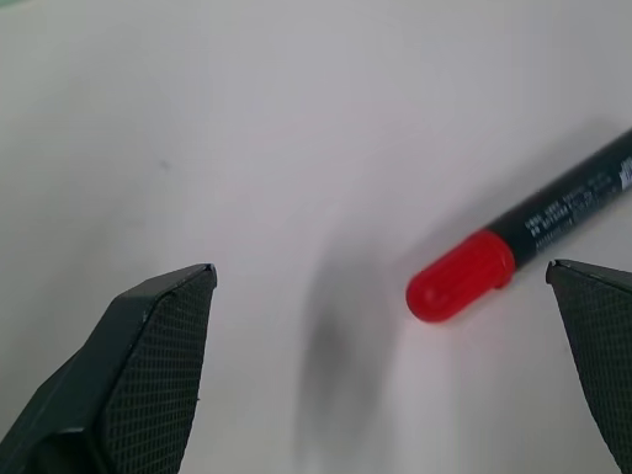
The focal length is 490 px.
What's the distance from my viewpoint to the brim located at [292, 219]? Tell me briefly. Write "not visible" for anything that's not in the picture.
not visible
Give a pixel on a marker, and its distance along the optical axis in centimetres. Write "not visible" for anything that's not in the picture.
[540, 219], 14.1cm
